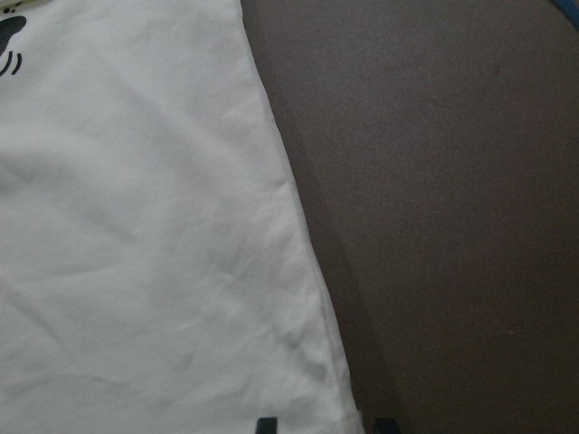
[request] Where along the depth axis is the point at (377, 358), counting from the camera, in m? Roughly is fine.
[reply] Approx. 0.17 m.
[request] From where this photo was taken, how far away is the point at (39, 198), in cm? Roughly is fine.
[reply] Approx. 23 cm.
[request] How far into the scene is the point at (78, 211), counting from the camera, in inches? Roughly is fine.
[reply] Approx. 9 in.
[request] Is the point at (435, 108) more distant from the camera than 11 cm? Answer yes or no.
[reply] Yes.
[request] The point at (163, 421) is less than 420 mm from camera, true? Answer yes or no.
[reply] Yes.
